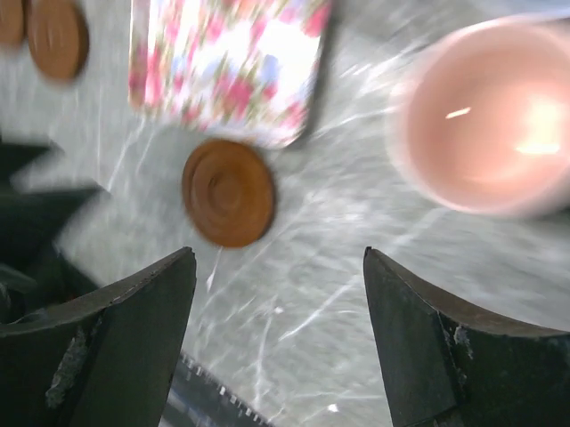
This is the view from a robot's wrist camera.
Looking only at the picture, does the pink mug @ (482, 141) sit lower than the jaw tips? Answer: No.
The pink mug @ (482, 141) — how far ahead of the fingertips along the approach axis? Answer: It's 105 millimetres.
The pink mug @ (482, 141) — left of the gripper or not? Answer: No
